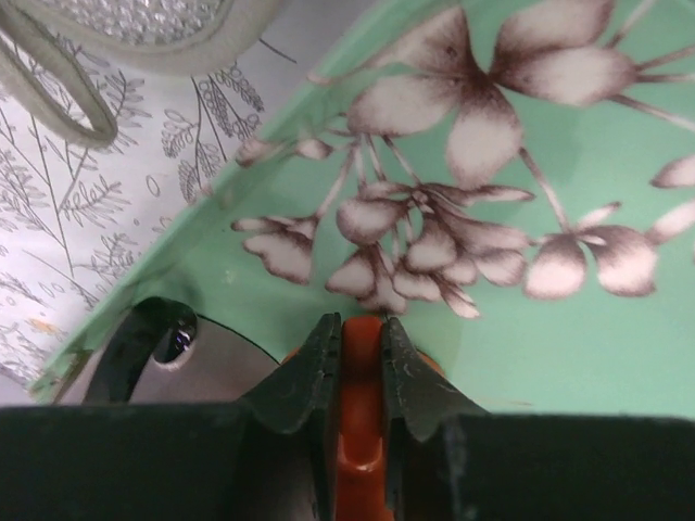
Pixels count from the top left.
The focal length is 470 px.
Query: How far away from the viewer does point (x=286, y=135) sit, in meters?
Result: The camera is separated from point (x=286, y=135) by 0.096 meters.
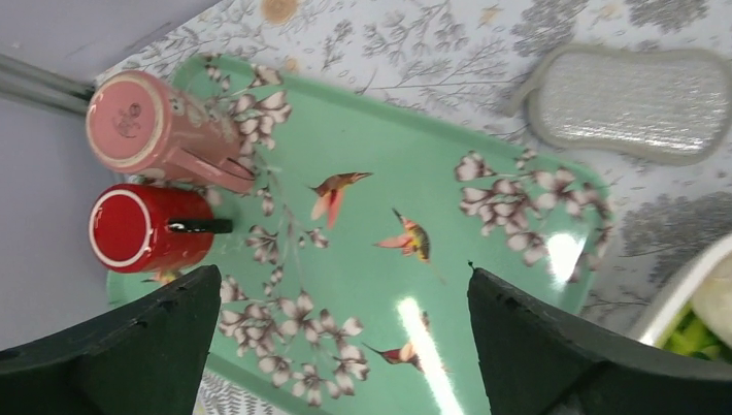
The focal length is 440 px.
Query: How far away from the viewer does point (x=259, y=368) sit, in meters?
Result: The camera is separated from point (x=259, y=368) by 0.442 meters.
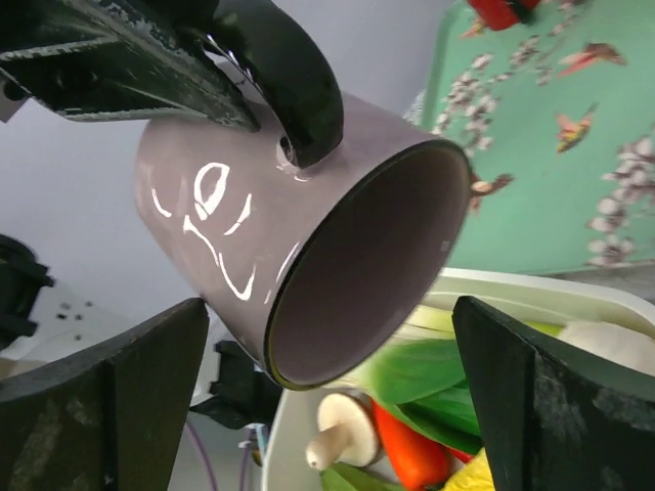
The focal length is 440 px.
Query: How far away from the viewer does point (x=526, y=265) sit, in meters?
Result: The camera is separated from point (x=526, y=265) by 0.406 meters.
